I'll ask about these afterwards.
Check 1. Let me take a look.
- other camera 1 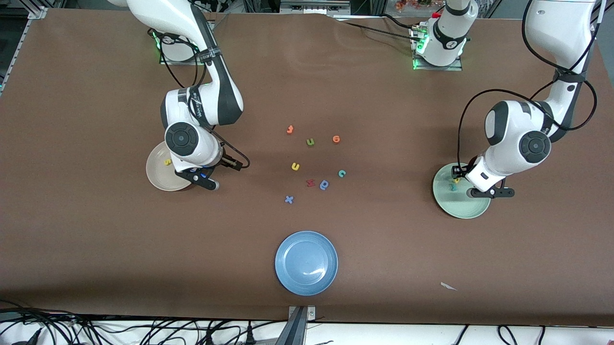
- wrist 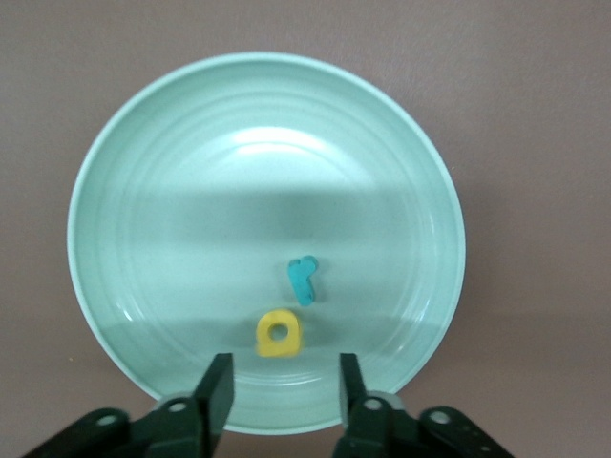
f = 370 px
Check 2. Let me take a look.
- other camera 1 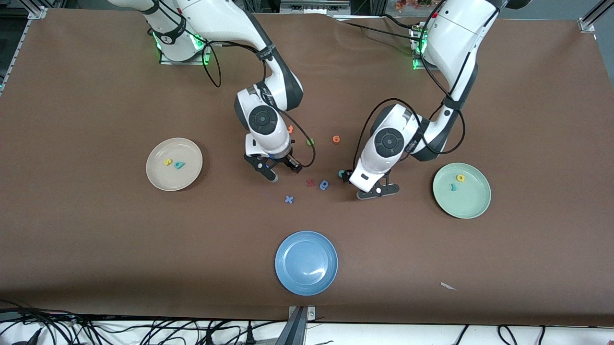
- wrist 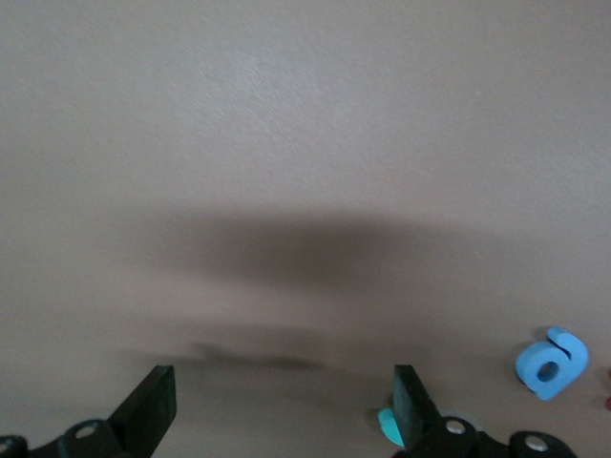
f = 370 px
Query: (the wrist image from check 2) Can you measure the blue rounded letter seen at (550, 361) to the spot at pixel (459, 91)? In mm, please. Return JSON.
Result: {"answer_mm": 136}
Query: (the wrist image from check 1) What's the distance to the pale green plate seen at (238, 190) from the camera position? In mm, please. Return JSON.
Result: {"answer_mm": 195}
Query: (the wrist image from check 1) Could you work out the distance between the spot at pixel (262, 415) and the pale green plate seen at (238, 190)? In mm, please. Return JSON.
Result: {"answer_mm": 127}
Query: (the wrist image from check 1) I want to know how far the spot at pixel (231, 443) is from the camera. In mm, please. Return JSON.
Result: {"answer_mm": 236}
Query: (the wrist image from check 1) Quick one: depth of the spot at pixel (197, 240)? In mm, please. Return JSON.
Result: {"answer_mm": 201}
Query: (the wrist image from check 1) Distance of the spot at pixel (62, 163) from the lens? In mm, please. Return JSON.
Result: {"answer_mm": 198}
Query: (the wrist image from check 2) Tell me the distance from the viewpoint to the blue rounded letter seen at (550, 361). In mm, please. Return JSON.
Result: {"answer_mm": 178}
